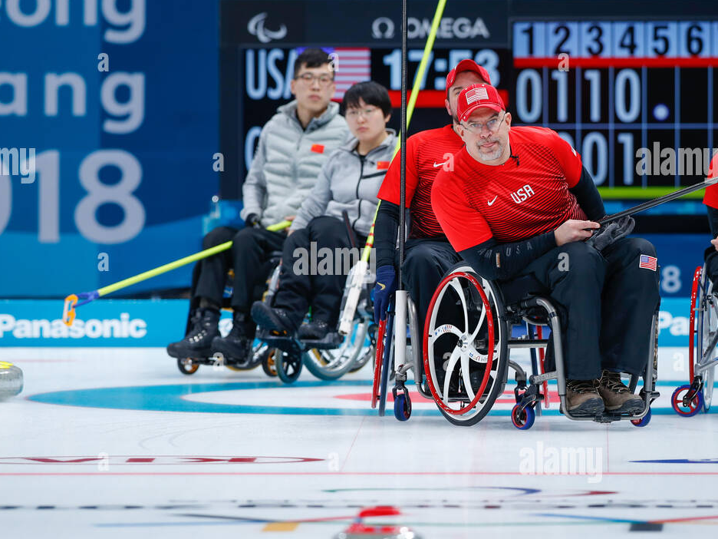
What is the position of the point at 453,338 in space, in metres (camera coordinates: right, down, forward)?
(0.29, 0.21, 8.09)

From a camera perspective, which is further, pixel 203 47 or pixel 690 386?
pixel 203 47

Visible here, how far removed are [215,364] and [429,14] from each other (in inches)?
207

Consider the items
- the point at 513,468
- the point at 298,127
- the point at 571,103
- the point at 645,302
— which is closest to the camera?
the point at 513,468

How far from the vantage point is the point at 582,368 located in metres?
7.50

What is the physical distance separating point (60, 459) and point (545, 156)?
1.85m

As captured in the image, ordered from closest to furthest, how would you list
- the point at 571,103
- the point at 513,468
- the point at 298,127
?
the point at 513,468 < the point at 298,127 < the point at 571,103

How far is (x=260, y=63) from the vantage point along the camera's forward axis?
52.0 ft

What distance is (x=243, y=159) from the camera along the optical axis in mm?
15885

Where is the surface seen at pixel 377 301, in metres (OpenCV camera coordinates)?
(0.06, 0.10, 8.50)

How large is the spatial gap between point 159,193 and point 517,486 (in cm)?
1251

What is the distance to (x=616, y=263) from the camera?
7.77 metres

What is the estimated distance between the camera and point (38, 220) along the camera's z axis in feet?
60.1

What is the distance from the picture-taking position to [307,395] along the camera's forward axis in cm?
1033

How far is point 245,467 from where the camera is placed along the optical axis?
21.6 ft

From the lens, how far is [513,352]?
13746 millimetres

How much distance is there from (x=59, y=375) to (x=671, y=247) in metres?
6.29

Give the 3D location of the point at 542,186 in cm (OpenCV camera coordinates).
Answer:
(55, -25, 789)

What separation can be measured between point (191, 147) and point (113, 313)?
311 centimetres

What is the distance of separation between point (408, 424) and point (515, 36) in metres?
7.83

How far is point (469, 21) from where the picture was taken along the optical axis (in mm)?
15970

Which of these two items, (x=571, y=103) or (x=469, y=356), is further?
(x=571, y=103)

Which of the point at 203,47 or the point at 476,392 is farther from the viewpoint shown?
the point at 203,47
